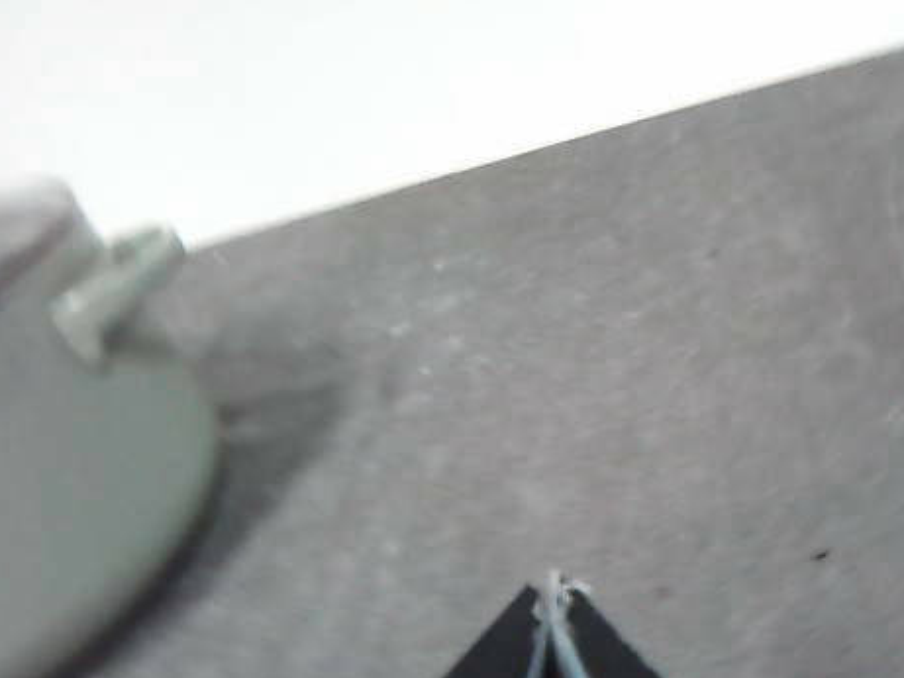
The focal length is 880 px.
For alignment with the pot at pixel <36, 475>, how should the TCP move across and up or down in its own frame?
left 182 mm, down 53 mm
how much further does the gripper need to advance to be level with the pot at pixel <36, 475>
169 mm
